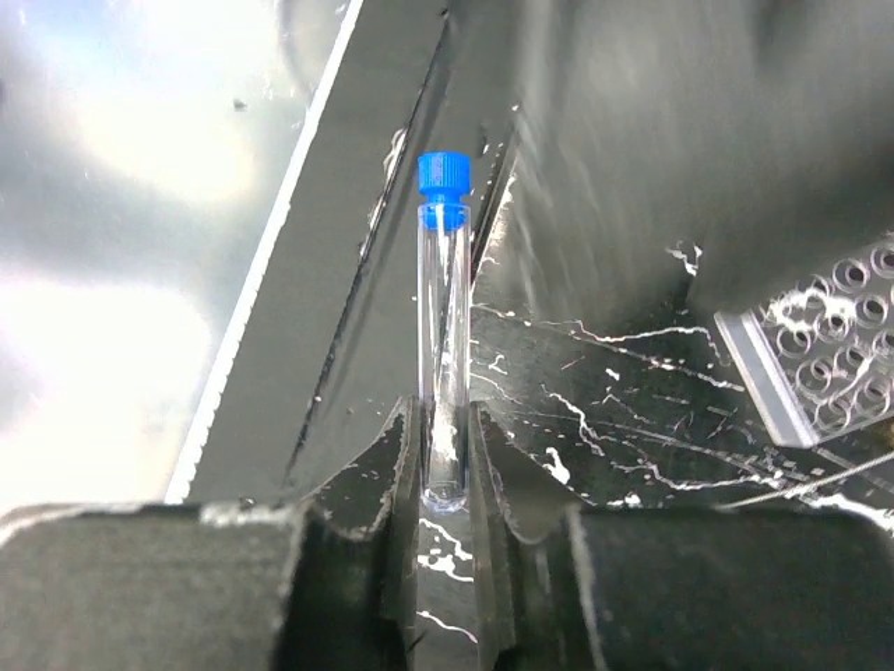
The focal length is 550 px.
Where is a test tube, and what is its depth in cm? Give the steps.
Location: (444, 171)
Opposite edges: (444, 153), (444, 512)
Apparent span = 512 − 153 = 359 px
Actual span ≈ 8.5 cm
Depth = focal length × actual span ÷ apparent span = 550 × 8.5 ÷ 359 = 13.0 cm
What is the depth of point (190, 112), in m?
0.36
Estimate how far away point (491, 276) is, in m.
0.32
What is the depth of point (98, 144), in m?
0.37
